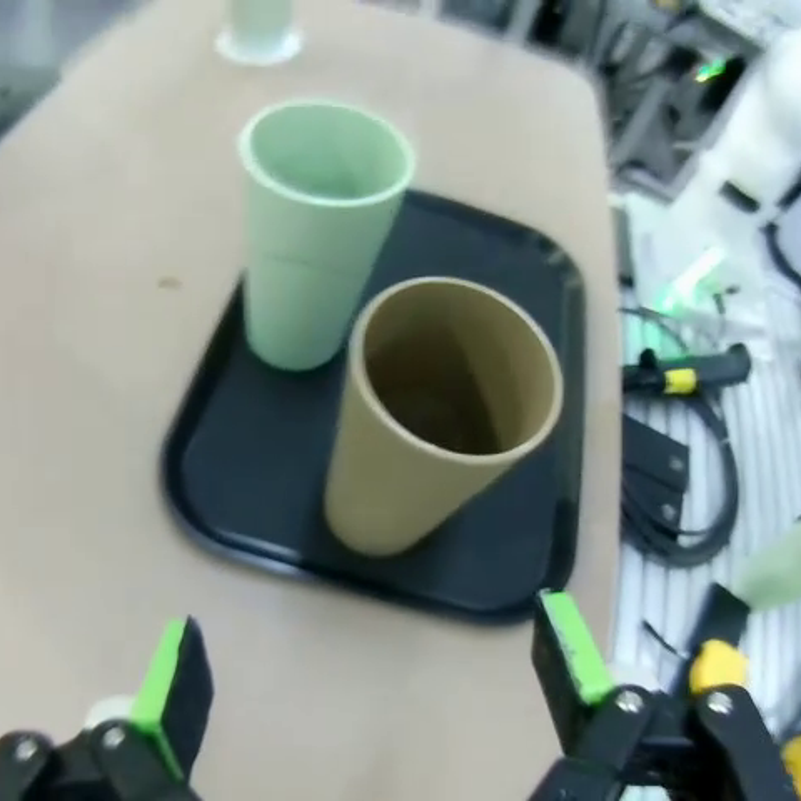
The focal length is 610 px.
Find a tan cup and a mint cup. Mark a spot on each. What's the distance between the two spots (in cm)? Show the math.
Tan cup: at (451, 396), depth ≈ 31.5 cm
Mint cup: at (329, 167), depth ≈ 33.1 cm
Gap across the image ≈ 14.7 cm
Depth gap = 33.1 - 31.5 = 1.6 cm
Distance = √(gap across the image² + depth gap²) = √(14.7² + 1.6²) = 14.8 cm
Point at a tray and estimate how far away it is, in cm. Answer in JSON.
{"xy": [247, 446], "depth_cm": 37.1}
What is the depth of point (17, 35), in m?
2.04
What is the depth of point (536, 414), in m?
0.25
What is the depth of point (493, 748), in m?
0.30
